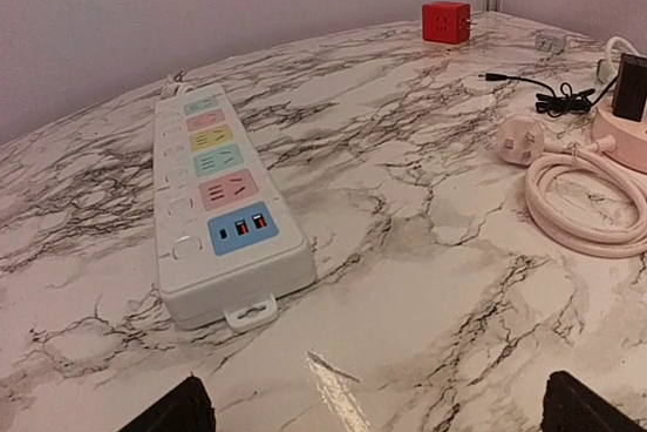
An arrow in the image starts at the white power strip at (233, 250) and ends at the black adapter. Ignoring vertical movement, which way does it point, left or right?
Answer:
right
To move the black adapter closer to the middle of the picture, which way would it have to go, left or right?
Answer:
left
